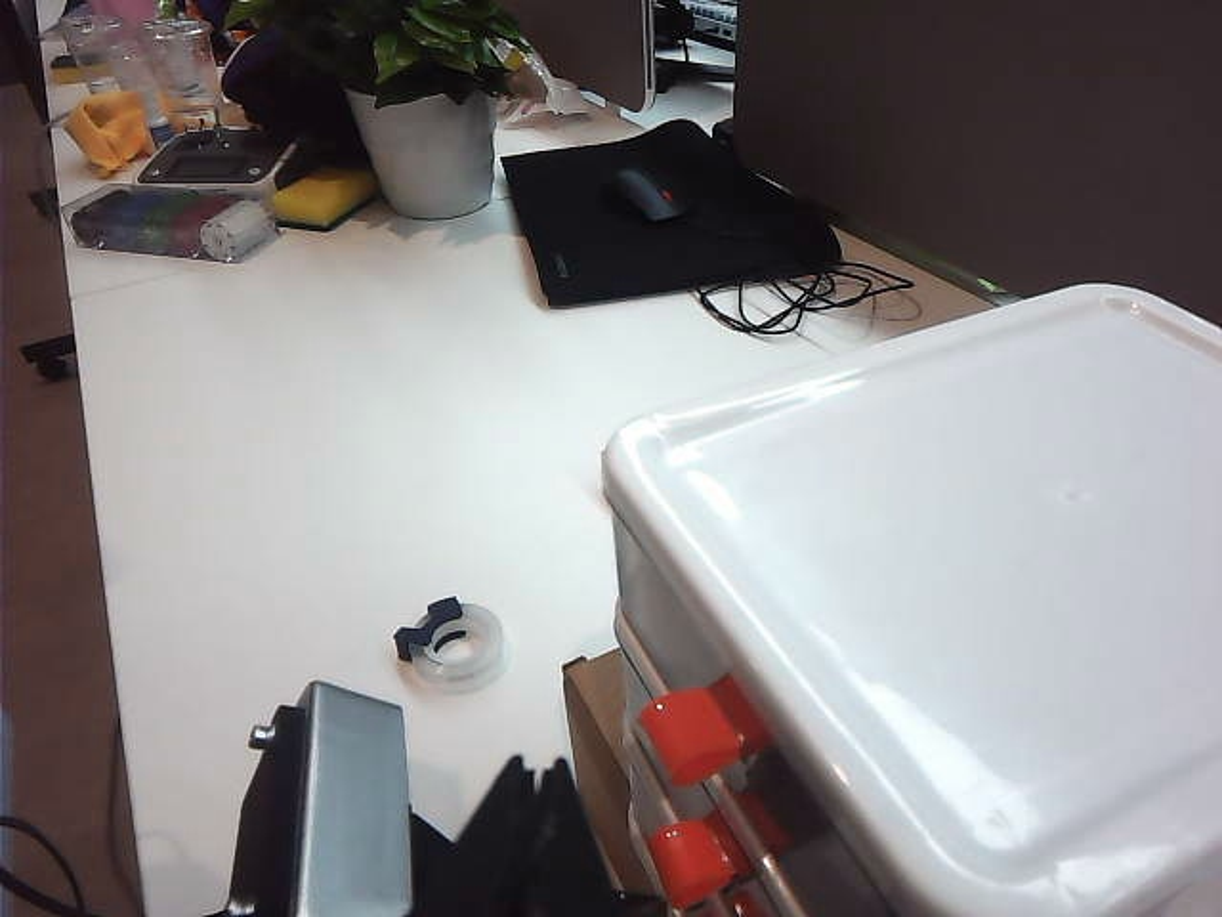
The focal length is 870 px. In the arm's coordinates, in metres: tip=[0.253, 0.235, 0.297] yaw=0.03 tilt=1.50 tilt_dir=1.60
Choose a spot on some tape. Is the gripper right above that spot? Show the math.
Tape: at (455, 644)
Going straight down, the gripper lands: below the picture
Error right in the picture ≈ -0.088 m
Error up in the picture ≈ 0.270 m
Picture right, in the arm's axes = (cos(yaw), sin(yaw)) = (cos(0.03), sin(0.03)) = (1.000, 0.030)
Picture up, in the arm's axes = (-sin(yaw), cos(yaw)) = (-0.030, 1.000)
Move = error right * picture right + error up * picture up = -0.088 * (1.000, 0.030) + 0.270 * (-0.030, 1.000) = (-0.096, 0.267) m
Goal = tip + move = (0.253, 0.235) + (-0.096, 0.267) = (0.157, 0.502) m
Distance to move = sqrt((-0.096)^2 + 0.267^2) = 0.284 m
Lined up (within 0.02 m)? 0.284 >= 0.02, so no
